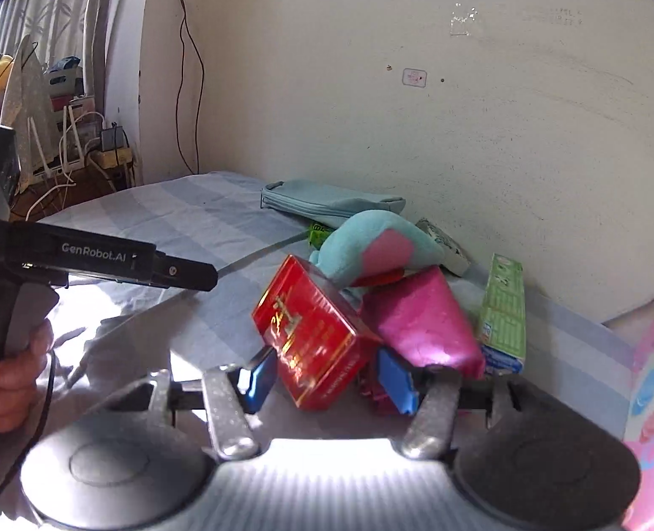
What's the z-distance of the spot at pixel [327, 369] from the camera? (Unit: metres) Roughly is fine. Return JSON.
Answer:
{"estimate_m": 0.15}
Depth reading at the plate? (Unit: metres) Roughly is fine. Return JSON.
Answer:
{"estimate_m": null}
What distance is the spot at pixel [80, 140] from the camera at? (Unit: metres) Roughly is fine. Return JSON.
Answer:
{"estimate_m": 0.61}
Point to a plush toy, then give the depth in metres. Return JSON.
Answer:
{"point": [374, 249], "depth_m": 0.22}
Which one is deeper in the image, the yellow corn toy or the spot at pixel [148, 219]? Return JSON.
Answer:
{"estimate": null}
